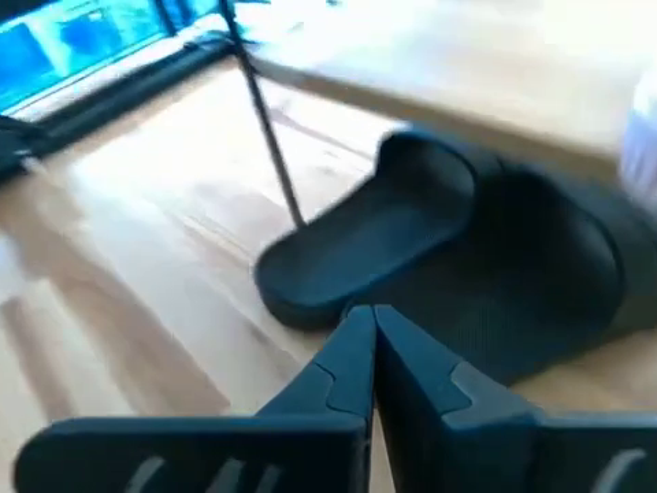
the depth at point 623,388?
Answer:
21.4 cm
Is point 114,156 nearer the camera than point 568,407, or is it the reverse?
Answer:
point 568,407
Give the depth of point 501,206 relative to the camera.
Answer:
28.0 cm
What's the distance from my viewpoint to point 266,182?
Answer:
40.9 cm
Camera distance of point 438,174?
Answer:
32.2 cm
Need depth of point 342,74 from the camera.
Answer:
19.0 cm
